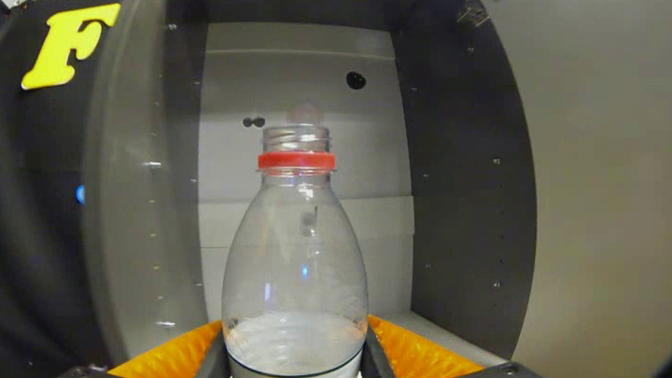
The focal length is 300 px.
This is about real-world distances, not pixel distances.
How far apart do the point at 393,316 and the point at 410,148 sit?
0.34 m

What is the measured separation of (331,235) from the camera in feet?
0.35

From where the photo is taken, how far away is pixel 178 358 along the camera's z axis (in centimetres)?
8.7

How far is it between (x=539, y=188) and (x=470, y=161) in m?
0.12

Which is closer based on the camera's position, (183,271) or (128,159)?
(128,159)

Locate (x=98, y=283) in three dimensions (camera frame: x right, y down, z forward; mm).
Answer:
(-136, 66, 126)

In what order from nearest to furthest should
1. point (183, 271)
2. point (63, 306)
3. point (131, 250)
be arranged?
point (131, 250) → point (183, 271) → point (63, 306)

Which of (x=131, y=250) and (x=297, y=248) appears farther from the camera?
(x=131, y=250)

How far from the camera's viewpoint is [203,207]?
42.1cm

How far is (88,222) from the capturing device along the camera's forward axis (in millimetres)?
126

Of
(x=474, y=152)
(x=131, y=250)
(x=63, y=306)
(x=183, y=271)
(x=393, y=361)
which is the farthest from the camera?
(x=63, y=306)

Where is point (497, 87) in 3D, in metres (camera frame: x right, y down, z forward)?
(0.188, -0.125, 0.285)

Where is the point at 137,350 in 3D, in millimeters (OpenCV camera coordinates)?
(-130, 130, 143)

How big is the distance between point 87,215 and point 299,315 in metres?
0.14

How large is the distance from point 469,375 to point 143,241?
0.23 meters

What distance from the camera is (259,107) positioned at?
45.2 centimetres

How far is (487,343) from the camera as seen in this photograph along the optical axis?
0.953 ft

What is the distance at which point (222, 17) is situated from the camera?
42.6 centimetres

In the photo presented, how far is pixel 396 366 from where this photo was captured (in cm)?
9.2

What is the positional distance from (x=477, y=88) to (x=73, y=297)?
884mm

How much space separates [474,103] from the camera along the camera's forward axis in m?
0.33

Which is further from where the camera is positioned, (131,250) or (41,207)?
(41,207)

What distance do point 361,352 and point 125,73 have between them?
0.23 metres
